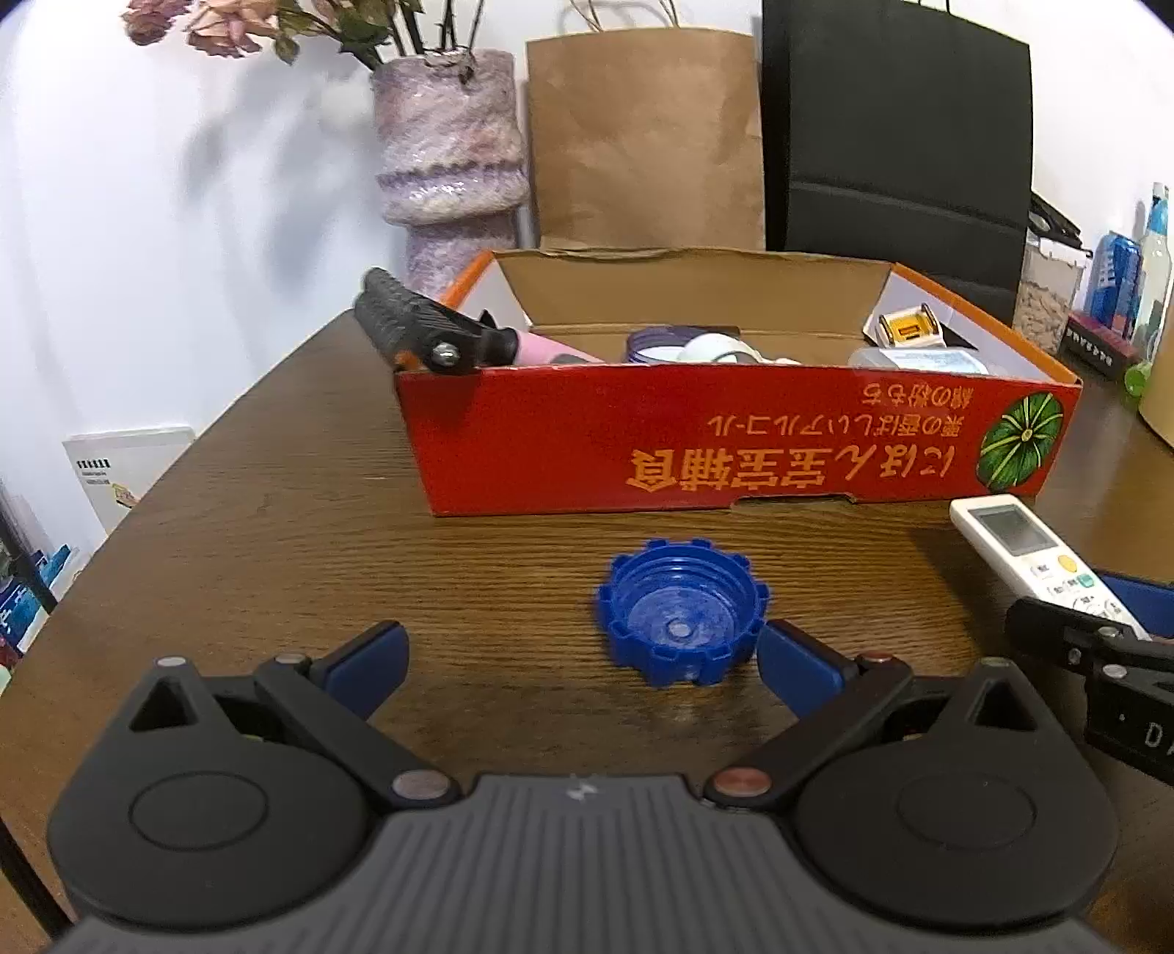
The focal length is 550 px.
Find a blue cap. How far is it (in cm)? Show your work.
Position in the image: (682, 610)
Opposite edges: (599, 614), (765, 611)
Apparent span = √((765 - 599)² + (614 - 611)²) = 166 px
Physical span ≈ 5.1 cm
Depth = focal length · physical span / apparent span = 550 · 5.1 / 166 = 16.9 cm
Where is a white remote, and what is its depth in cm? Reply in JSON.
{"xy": [1029, 558], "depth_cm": 15.0}
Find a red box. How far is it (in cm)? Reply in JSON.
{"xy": [556, 439], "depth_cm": 20.5}
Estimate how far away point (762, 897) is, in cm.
4.0
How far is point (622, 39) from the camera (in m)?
0.347
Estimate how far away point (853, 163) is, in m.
0.344
